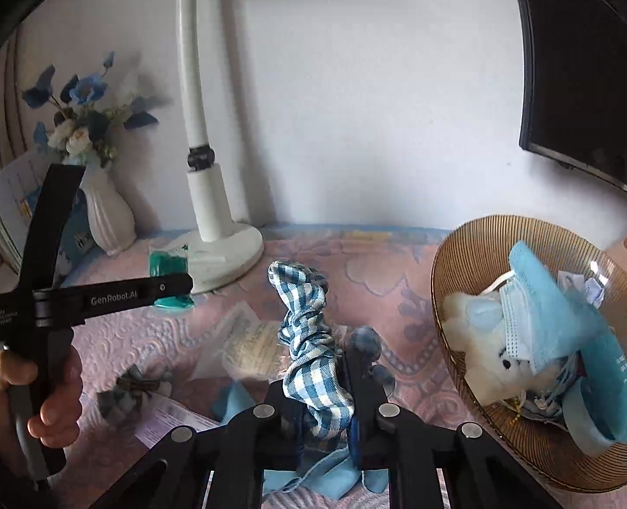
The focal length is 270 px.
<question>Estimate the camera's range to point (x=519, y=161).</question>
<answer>around 0.275m</answer>
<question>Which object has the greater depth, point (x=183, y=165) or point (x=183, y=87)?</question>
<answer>point (x=183, y=165)</answer>
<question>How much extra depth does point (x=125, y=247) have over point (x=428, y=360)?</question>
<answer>around 0.243m</answer>
